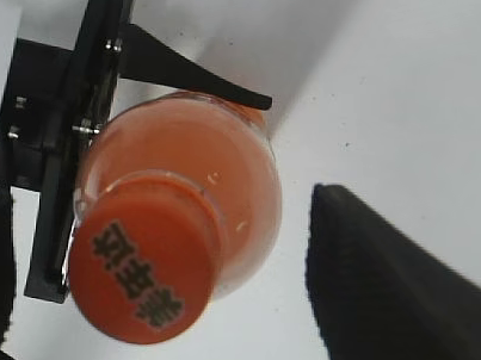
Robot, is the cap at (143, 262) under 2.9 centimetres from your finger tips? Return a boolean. true
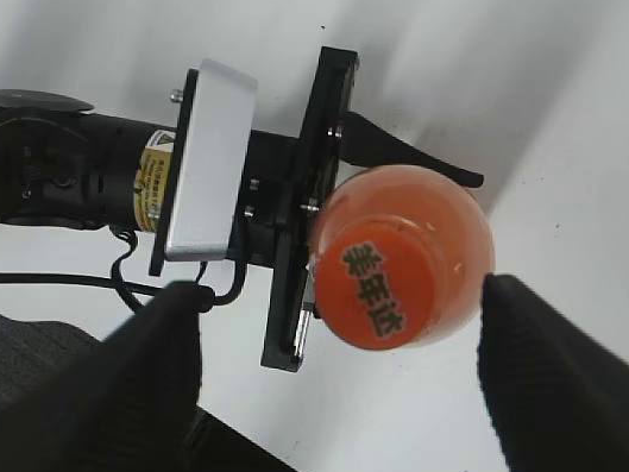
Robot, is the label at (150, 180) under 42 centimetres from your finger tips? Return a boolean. true
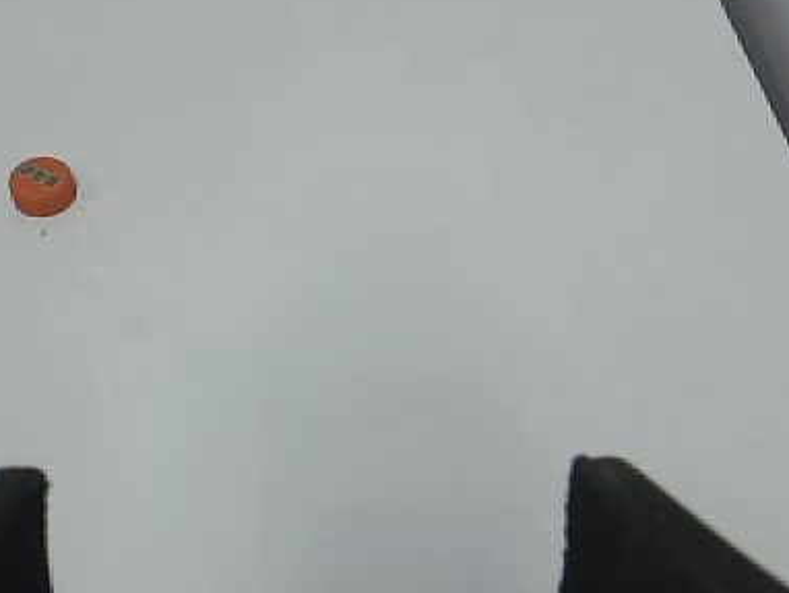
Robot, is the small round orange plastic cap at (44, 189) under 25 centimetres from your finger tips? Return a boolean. false
